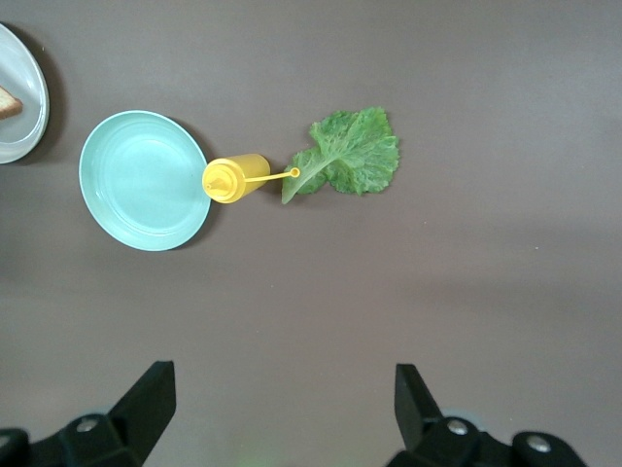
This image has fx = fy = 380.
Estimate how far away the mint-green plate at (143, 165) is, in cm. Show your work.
True span ~ 19.9 cm
Edge pixels: (136, 111), (151, 250)
Span in pixels = sqrt((151 - 136)**2 + (250 - 111)**2) = 140 px
Depth = focal length * true span / span in pixels = 380 * 19.9 / 140 = 54.0 cm
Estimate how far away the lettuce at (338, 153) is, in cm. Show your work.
True span ~ 13.8 cm
Edge pixels: (293, 159), (397, 147)
Span in pixels = sqrt((397 - 293)**2 + (159 - 147)**2) = 105 px
Depth = focal length * true span / span in pixels = 380 * 13.8 / 105 = 49.9 cm
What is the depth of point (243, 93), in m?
0.508
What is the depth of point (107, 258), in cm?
59.9
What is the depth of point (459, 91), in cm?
47.5
